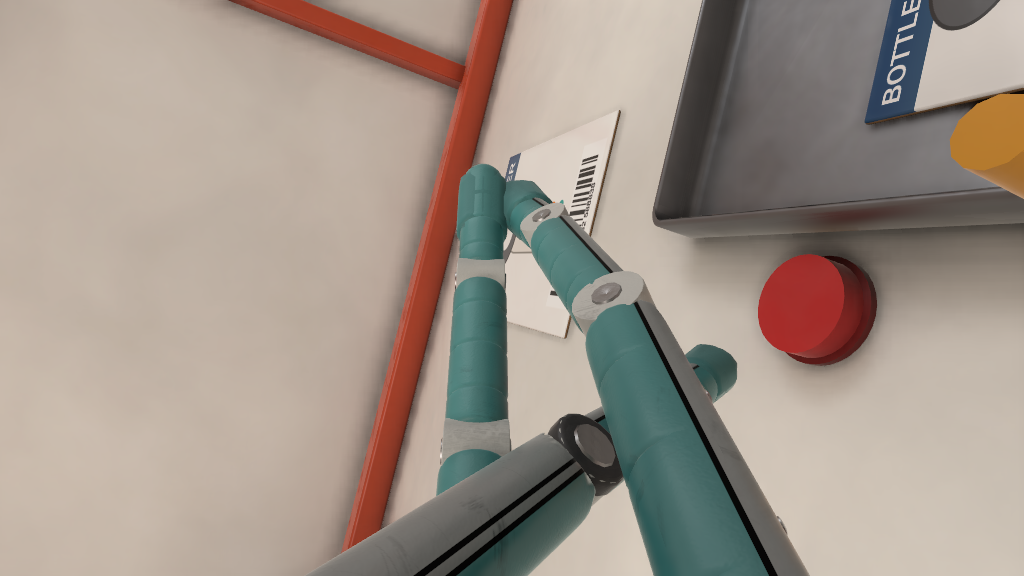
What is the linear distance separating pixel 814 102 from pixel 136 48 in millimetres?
930

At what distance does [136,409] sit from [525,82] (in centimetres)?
75.9

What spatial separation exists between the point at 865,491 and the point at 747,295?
4.90 inches

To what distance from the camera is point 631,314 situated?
9.6cm

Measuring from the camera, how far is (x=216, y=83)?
0.895 metres

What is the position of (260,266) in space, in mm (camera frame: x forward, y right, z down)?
(931, -404, -35)

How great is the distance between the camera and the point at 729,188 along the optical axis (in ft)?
1.229

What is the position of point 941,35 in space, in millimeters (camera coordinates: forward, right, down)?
(263, 195, -114)

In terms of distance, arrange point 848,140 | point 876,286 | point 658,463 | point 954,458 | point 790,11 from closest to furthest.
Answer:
1. point 658,463
2. point 954,458
3. point 876,286
4. point 848,140
5. point 790,11

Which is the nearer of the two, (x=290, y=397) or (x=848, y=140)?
(x=848, y=140)

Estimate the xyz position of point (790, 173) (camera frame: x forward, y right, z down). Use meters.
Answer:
(0.331, 0.159, -0.065)

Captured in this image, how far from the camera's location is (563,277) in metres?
0.121

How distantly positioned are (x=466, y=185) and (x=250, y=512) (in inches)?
37.69

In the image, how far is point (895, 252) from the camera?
26.7 cm

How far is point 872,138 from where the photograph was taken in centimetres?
28.7

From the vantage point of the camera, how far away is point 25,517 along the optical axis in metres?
0.834

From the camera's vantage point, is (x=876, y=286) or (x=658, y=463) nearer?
(x=658, y=463)

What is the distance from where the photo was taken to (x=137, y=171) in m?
0.863

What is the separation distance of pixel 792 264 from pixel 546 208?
196 mm

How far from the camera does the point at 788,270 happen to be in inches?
11.71

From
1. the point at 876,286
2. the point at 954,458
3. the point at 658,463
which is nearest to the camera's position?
the point at 658,463

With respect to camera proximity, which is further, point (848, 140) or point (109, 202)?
point (109, 202)

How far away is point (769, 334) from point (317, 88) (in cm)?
86.5
